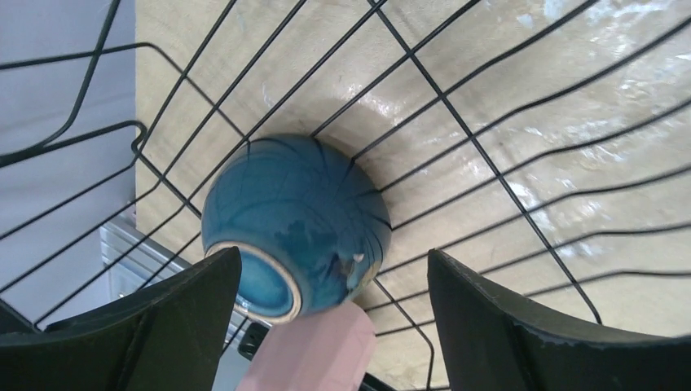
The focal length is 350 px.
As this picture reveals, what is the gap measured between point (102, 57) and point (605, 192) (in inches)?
12.64

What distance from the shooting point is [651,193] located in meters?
0.180

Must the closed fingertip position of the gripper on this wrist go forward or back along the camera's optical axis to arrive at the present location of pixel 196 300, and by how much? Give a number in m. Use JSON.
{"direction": "back", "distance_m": 0.043}

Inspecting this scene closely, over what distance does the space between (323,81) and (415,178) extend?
84 millimetres

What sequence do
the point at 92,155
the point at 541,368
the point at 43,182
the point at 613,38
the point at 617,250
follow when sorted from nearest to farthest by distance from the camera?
1. the point at 541,368
2. the point at 613,38
3. the point at 617,250
4. the point at 43,182
5. the point at 92,155

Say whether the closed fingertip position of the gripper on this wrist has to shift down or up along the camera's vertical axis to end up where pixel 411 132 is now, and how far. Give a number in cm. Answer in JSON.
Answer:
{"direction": "up", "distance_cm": 6.3}

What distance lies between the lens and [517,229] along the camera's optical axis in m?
0.219

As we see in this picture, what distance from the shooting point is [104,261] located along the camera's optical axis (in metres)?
0.425

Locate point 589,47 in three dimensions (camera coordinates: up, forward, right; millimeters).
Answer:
(67, 156, 107)

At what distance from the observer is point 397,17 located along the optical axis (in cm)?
17.8

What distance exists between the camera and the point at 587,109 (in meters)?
0.169

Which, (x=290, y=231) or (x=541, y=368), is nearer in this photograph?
(x=541, y=368)

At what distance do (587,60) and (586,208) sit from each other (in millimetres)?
82

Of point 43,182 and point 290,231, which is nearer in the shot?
point 290,231

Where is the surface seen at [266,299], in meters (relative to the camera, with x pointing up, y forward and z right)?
(-0.057, 0.196, -0.047)

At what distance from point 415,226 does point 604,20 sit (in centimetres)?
15.0

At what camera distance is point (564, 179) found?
0.192 meters

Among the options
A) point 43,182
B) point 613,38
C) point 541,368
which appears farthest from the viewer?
point 43,182

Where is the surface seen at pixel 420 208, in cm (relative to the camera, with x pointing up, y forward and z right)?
(-0.8, 23.6, 4.8)

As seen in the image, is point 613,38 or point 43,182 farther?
point 43,182

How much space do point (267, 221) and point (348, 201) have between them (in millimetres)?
47

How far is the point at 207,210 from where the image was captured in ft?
0.679

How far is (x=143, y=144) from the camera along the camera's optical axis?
11.47 inches

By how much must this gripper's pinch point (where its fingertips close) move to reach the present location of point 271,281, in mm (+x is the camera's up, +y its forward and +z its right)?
(-20, 38, -34)

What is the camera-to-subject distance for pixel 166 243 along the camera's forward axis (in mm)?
378

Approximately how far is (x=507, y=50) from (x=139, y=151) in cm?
28.6

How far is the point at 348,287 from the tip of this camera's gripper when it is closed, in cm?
6.1
